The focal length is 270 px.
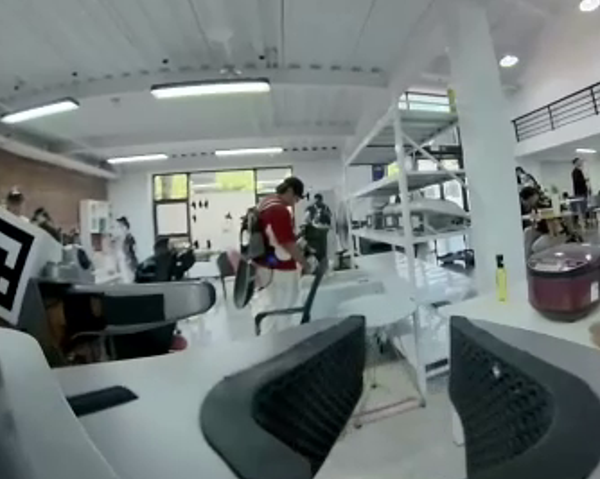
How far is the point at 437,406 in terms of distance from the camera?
1395mm

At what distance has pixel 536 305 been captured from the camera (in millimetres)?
656

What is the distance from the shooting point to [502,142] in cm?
121.4

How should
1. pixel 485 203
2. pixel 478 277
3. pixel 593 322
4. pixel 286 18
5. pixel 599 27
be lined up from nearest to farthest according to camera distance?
pixel 593 322 → pixel 485 203 → pixel 478 277 → pixel 286 18 → pixel 599 27

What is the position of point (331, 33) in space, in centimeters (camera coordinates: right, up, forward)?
(15.3, 182.8, 202.4)

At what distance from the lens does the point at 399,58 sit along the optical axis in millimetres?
2211

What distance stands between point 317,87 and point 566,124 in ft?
21.313

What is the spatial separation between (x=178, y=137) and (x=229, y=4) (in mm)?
3448

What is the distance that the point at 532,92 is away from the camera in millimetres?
4962

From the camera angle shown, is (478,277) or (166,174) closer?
(478,277)

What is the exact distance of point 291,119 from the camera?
171.09 inches

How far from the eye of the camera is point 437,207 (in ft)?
5.069

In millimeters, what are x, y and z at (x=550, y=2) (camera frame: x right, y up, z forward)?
(5533, 5723, 2970)

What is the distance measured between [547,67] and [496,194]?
740.5 cm

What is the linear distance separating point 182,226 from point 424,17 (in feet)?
20.717

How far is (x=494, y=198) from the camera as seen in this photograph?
1.257 m

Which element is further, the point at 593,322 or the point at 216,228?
the point at 216,228

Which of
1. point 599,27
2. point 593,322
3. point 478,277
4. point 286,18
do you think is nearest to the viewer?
point 593,322

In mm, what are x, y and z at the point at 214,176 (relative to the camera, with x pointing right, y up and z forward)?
(-1965, 1349, 6284)

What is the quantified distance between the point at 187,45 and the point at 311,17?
1247mm

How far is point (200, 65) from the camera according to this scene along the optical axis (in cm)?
262.7

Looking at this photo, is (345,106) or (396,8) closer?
(396,8)

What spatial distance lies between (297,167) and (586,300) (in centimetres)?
601.7
